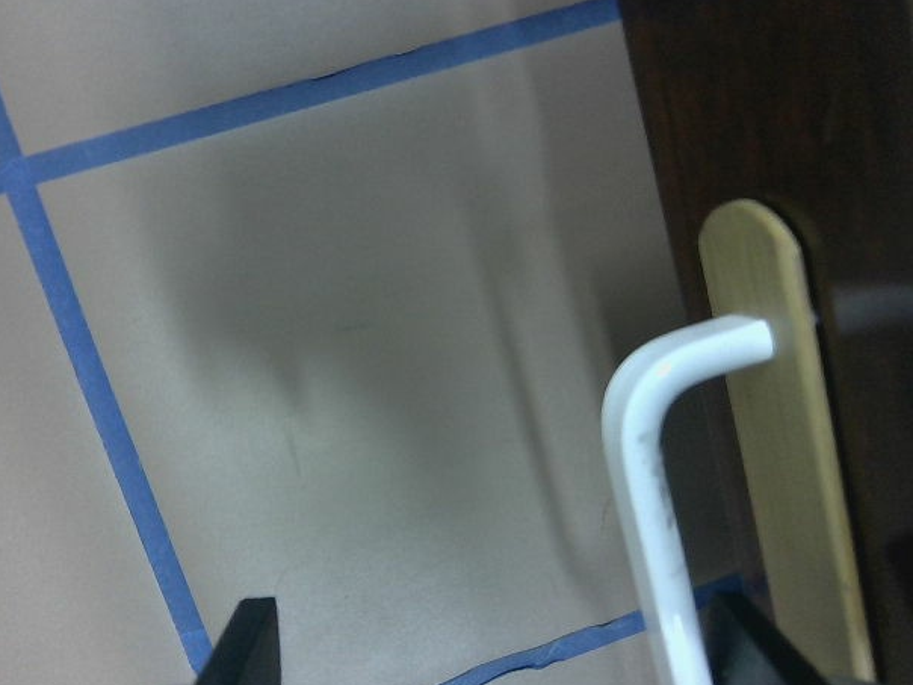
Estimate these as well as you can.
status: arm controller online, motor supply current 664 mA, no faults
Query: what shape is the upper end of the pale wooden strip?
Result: it's rounded off into a smooth curve.
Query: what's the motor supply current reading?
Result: 664 mA
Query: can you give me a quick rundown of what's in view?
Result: a pale surface is marked off with strips of blue tape, with soft shadows falling across it. on the right there's a dark brown piece with a pale wooden strip on it and a white bent handle sticking out. dark gripper tips poke in along the bottom edge.
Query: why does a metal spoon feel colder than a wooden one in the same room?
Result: metal conducts heat away from your hand faster than wood does.
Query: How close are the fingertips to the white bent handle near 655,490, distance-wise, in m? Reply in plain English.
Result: Approximately 0.047 meters.
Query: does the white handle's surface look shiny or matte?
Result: shiny
